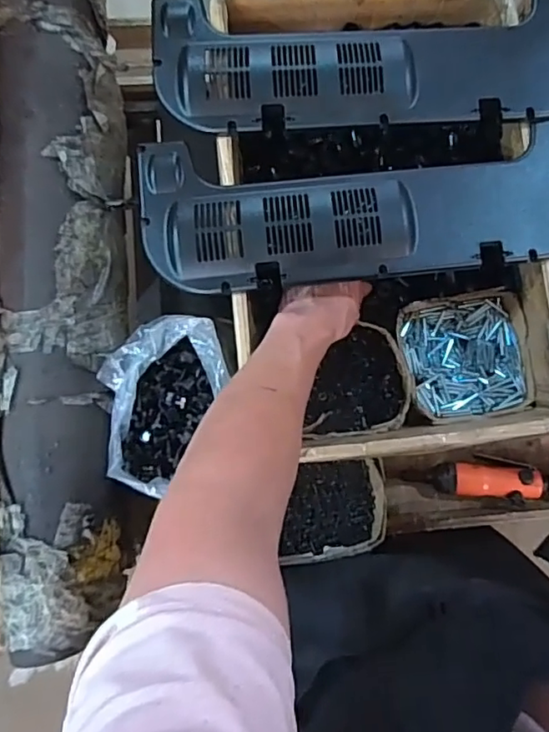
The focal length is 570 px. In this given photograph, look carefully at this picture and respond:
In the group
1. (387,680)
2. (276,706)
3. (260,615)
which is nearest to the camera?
(276,706)

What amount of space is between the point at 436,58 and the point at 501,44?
0.256 ft

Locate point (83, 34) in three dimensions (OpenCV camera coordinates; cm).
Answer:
(-20.9, -37.0, 61.7)

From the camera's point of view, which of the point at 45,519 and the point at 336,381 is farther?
the point at 336,381

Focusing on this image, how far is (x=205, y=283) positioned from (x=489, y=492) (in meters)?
0.47

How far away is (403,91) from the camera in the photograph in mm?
561

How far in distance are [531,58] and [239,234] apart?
38.1 cm

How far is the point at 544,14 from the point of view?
56.2 centimetres

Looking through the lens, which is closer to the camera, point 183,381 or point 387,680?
point 387,680

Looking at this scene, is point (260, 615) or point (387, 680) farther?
point (387, 680)

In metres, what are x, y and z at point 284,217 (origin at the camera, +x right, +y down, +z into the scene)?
(0.013, -0.155, 0.567)

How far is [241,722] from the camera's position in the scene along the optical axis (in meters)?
0.27

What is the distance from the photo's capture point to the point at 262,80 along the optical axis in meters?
0.57

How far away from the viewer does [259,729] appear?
0.909ft

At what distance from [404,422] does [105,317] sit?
353 millimetres

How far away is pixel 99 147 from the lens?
0.61m

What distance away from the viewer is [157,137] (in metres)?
0.87

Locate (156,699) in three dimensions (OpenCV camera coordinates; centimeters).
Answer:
(-4.9, 14.4, 28.2)

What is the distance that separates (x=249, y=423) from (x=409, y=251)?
0.25 m

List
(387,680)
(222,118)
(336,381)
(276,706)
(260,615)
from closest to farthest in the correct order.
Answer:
(276,706) < (260,615) < (387,680) < (222,118) < (336,381)

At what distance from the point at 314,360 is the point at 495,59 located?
0.39 metres

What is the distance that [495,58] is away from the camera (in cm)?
56.3

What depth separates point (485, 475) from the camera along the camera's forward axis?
75.3 cm
